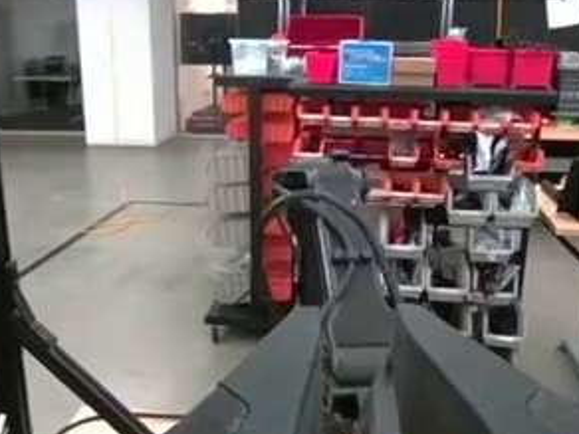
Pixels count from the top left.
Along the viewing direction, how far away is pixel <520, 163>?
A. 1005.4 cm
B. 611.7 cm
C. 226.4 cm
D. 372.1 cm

C

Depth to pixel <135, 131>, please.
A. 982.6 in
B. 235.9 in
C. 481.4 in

B

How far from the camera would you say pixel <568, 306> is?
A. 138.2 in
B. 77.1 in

A

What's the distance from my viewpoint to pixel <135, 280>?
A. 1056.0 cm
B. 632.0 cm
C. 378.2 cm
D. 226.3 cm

C

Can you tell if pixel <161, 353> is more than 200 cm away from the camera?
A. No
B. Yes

B

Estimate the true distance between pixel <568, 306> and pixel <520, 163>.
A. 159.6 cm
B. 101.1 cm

A

